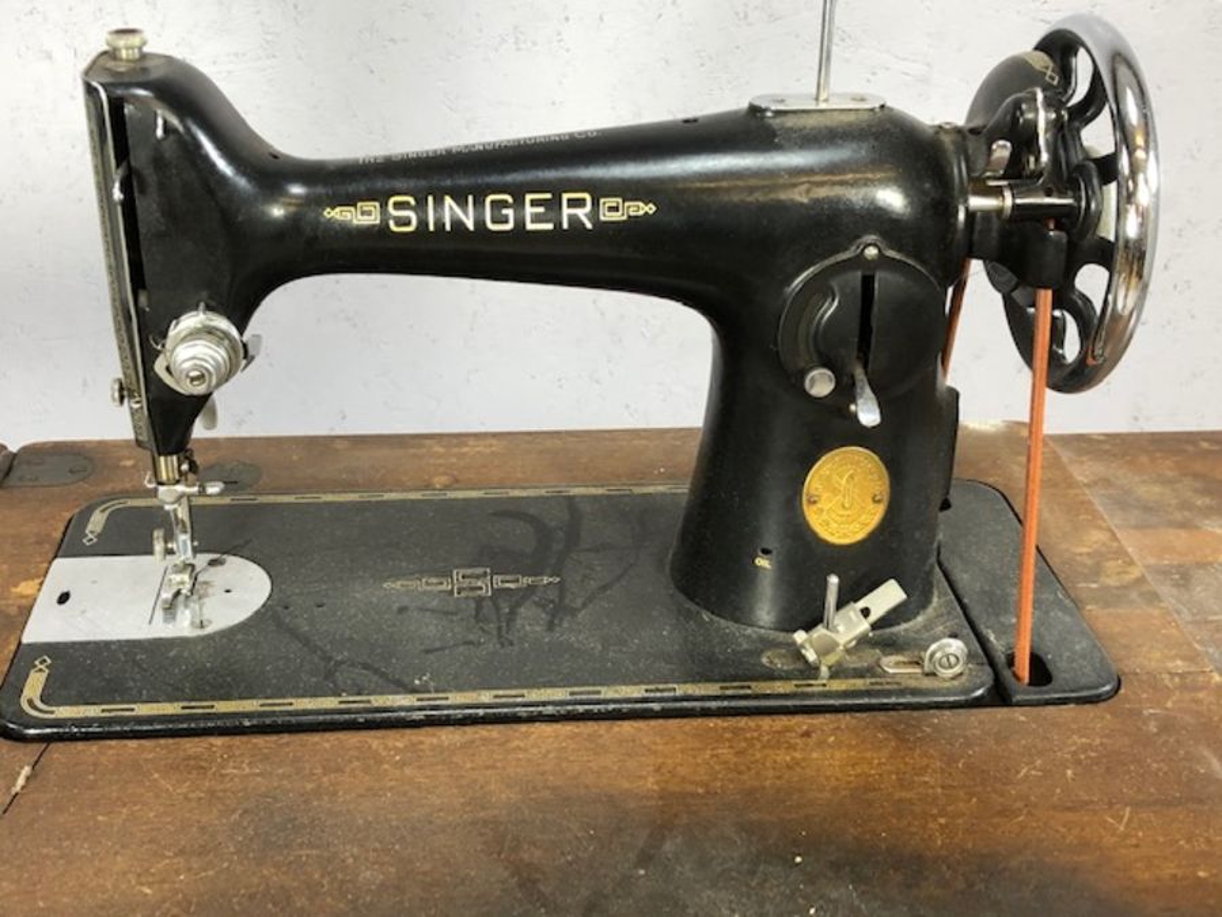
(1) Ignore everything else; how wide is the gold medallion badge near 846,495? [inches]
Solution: Approximately 1.4 in
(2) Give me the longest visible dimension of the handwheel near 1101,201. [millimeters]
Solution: Approximately 141 mm
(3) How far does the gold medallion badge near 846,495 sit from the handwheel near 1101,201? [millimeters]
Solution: Approximately 158 mm
